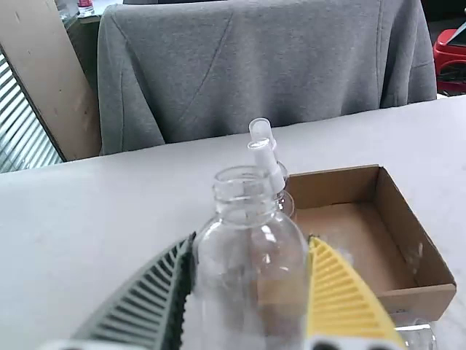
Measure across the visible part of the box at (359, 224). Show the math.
True size ≈ 16.8 cm
Endpoints: (325, 171), (419, 318)
Size in pixels = √((419 − 325)² + (318 − 171)²) = 174 px
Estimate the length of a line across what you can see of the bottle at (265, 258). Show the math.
True size ≈ 3.8 cm
Endpoints: (194, 258), (306, 258)
Size in pixels = 306 − 194 = 112 px
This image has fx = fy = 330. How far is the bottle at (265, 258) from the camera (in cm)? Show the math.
Distance from the camera = focal length × true size ÷ size in pixels = 330 × 3.8 ÷ 112 = 11.2 cm
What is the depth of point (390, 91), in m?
0.553
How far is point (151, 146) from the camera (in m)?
0.575
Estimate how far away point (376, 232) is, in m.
0.364
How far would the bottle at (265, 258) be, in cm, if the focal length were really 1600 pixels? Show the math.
Distance from the camera = focal length × true size ÷ size in pixels = 1600 × 3.8 ÷ 112 = 54.3 cm
